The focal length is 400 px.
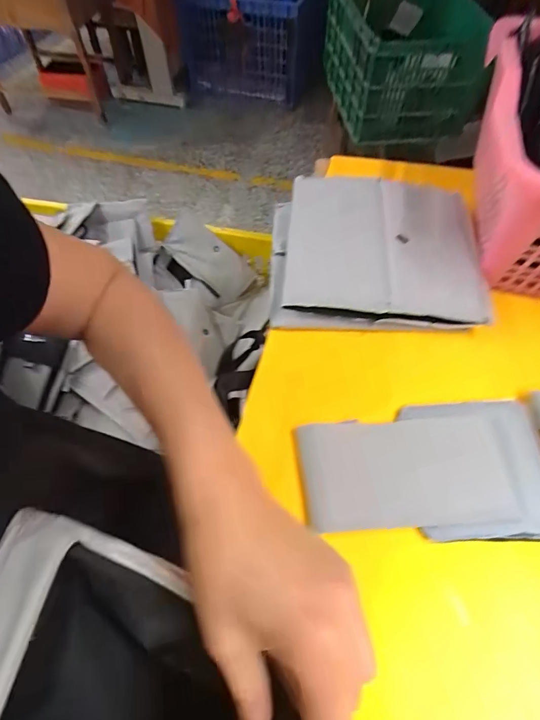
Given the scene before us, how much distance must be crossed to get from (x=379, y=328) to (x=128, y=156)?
68.89 inches

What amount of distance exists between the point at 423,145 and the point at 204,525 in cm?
150.4

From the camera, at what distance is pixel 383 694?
1.100ft

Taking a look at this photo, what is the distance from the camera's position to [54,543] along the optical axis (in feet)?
0.701

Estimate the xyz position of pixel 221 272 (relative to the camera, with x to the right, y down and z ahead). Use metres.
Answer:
(-0.118, -0.213, 0.980)

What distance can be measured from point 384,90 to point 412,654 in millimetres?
1367

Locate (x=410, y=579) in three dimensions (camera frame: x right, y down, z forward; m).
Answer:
(0.123, 0.192, 0.350)

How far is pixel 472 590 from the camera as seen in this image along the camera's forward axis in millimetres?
342

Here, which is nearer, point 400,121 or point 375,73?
point 375,73

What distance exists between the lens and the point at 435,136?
52.19 inches

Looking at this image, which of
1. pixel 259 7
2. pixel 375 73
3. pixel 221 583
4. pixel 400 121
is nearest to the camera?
pixel 221 583

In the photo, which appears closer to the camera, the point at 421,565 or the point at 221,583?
the point at 221,583

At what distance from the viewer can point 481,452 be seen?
375 millimetres

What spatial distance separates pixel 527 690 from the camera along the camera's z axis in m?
0.312

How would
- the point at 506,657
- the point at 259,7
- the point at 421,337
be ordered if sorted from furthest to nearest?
the point at 259,7 > the point at 421,337 > the point at 506,657

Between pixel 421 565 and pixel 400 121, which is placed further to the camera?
pixel 400 121

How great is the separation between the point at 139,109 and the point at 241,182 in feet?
2.171

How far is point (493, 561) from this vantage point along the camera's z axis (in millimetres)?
341

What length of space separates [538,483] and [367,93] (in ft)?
4.034

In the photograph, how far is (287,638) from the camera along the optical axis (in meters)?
0.173

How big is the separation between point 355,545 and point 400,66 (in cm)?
127.8

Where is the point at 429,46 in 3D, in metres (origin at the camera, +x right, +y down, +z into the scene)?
(0.435, -0.854, 1.092)

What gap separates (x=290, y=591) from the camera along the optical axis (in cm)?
18.3
